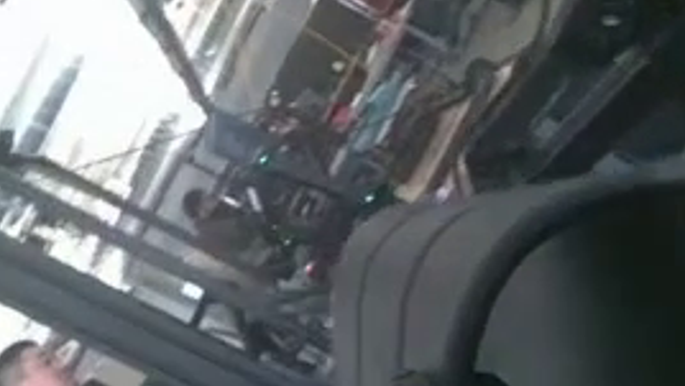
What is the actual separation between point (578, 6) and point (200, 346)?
0.344 meters

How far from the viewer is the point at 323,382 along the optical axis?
21.85 inches

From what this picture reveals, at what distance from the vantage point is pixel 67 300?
535mm

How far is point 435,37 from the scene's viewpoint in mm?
4005

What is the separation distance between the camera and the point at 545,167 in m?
0.696

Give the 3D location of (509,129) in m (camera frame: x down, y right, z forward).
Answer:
(-0.052, 0.139, 0.686)

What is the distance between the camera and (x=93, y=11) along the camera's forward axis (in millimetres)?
3872

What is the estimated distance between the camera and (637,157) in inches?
26.24

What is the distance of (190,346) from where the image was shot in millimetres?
540

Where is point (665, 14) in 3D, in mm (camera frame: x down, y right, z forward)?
(-119, 217, 558)

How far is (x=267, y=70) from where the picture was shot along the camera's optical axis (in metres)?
4.053

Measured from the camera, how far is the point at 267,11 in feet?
13.473

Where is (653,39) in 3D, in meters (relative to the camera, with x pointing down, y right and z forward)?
(-0.105, 0.214, 0.572)
